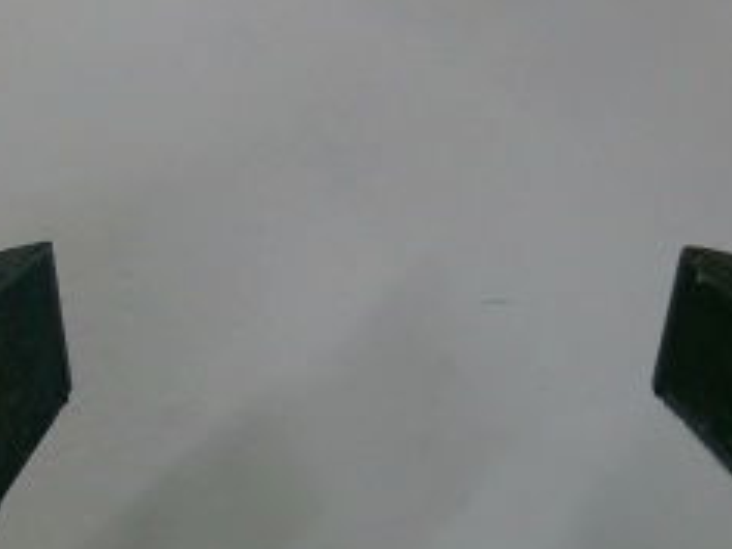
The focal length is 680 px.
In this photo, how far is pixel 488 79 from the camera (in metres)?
0.222

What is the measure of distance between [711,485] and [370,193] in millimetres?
110

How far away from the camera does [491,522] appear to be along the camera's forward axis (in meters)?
0.144

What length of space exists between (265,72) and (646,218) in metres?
0.121

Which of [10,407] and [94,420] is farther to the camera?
[94,420]

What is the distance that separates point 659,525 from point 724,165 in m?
0.123

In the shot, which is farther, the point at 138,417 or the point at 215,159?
the point at 215,159

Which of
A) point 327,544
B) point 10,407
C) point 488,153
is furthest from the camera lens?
point 488,153

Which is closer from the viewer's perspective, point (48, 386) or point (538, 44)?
point (48, 386)

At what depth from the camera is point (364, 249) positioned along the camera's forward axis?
0.177 m

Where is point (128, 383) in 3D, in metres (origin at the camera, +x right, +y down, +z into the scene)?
(-0.053, 0.024, 0.145)

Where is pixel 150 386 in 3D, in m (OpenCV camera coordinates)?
(-0.048, 0.025, 0.146)

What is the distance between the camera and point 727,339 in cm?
8.7

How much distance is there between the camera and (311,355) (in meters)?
0.157

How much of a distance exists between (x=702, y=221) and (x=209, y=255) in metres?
0.144

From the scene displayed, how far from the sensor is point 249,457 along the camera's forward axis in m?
0.141

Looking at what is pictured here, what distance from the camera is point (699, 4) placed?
26.6cm

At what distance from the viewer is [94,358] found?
5.76 inches

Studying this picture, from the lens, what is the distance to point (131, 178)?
0.175m

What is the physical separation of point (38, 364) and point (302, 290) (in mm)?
85

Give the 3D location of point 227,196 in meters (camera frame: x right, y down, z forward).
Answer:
(-0.037, -0.021, 0.178)

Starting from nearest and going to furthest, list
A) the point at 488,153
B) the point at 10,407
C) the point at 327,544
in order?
the point at 10,407, the point at 327,544, the point at 488,153

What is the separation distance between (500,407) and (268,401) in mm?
54
